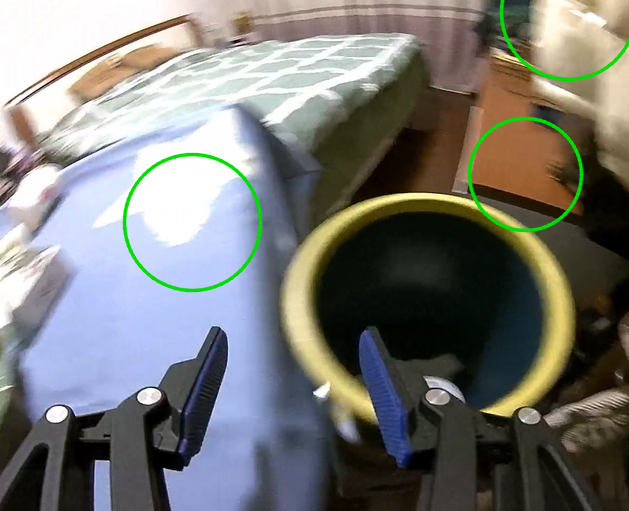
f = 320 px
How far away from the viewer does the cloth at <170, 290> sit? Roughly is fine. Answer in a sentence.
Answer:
The camera depth at the cloth at <170, 290> is 0.21 metres.
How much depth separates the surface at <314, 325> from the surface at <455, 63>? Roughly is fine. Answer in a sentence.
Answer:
The additional distance from the camera to the surface at <455, 63>, beyond the surface at <314, 325>, is 1.97 metres.
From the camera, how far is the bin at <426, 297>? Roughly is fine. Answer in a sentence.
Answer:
Judging by eye, the bin at <426, 297> is 0.37 metres from the camera.
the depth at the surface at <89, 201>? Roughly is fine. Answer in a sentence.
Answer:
The surface at <89, 201> lies at roughly 0.34 metres from the camera.
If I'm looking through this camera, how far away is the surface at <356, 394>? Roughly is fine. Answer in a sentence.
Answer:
The surface at <356, 394> has a depth from the camera of 0.19 metres.
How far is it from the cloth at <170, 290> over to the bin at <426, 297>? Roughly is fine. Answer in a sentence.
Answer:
The distance separating the cloth at <170, 290> and the bin at <426, 297> is roughly 0.28 metres.
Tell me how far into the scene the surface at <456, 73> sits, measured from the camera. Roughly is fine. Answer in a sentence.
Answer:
Along the camera's viewing axis, the surface at <456, 73> is 2.26 metres out.
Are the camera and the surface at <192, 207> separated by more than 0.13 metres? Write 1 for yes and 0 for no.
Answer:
1
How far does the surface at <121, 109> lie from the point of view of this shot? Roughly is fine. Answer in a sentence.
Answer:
The surface at <121, 109> is at a depth of 1.52 metres.
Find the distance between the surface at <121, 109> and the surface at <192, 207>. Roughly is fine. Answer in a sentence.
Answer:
distance from the surface at <121, 109> to the surface at <192, 207> is roughly 1.80 metres
